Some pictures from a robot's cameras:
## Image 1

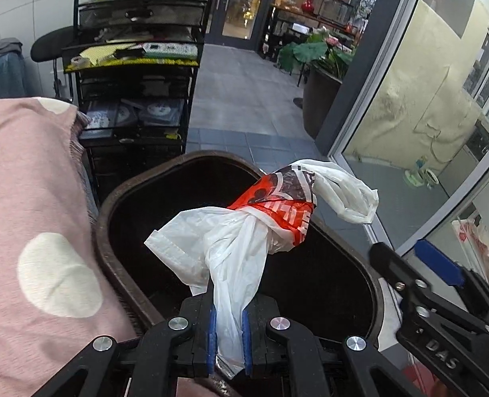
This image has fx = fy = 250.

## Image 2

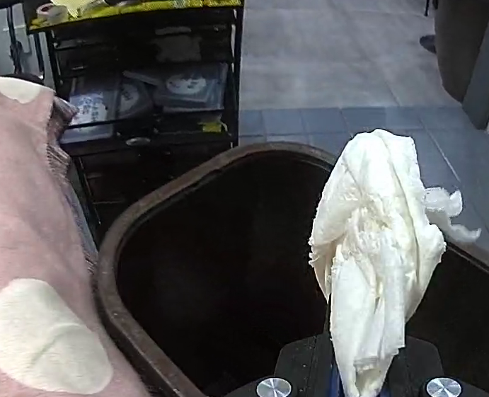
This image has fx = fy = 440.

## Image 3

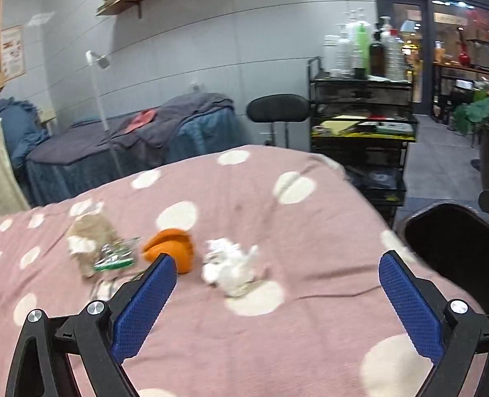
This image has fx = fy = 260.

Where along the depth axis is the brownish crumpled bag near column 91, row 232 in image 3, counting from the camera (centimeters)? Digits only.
33
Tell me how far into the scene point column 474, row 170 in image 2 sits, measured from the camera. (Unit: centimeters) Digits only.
130
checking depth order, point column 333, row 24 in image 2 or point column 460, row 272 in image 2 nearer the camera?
point column 460, row 272 in image 2
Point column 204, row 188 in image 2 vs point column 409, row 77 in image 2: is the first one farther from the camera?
nope
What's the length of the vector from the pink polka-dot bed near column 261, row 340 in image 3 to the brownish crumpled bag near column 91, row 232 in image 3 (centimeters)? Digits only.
29
